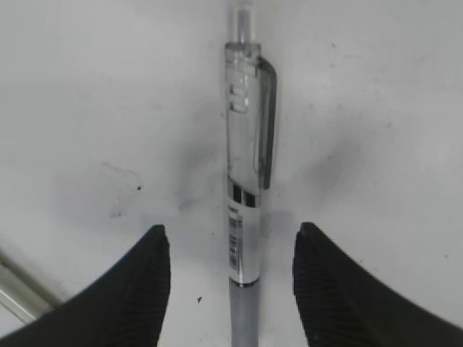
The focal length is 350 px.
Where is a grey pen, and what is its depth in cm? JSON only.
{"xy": [249, 75], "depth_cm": 10.3}
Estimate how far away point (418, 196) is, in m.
0.127
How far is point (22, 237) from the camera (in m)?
0.139
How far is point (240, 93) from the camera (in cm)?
10.5
